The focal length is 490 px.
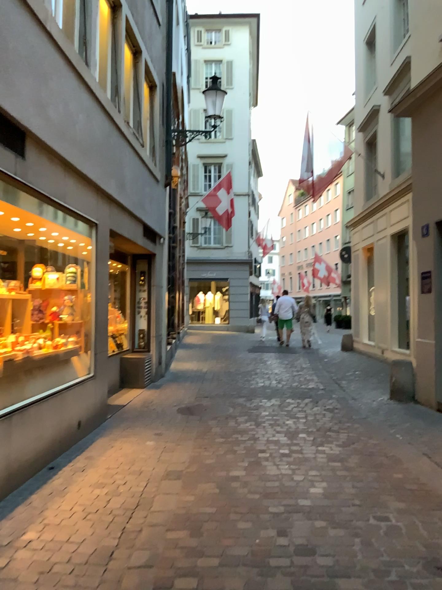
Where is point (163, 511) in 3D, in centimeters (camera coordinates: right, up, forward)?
(-36, -143, 317)

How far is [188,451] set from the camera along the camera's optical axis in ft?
14.5

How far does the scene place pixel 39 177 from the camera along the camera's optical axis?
3789 mm

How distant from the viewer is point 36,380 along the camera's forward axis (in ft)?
13.2

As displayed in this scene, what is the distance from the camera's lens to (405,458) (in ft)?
14.1

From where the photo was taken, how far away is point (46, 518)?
119 inches

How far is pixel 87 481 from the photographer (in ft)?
12.0

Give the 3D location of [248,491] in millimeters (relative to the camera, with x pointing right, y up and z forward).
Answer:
(203, -1434, 3500)

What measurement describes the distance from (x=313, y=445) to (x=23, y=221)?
10.9 ft

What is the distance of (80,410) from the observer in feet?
16.3

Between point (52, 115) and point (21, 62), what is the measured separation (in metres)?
0.58

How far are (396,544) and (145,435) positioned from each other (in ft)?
9.11

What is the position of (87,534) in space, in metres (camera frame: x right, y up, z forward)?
(-0.77, -1.42, 2.86)

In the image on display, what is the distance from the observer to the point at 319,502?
3.30 meters

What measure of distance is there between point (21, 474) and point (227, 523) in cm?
162

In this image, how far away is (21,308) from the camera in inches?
174
